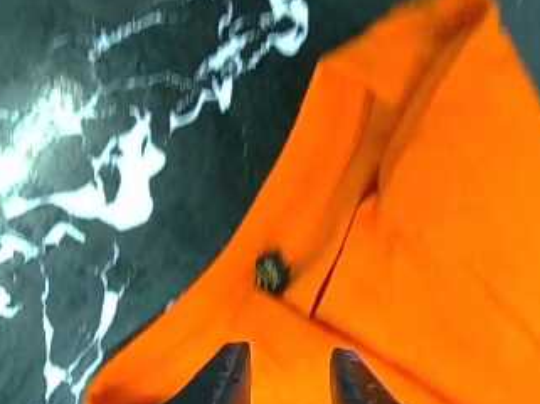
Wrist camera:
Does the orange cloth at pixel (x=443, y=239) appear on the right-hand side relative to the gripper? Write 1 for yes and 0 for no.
1

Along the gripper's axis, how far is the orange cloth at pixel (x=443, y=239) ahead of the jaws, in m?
0.074 metres ahead.

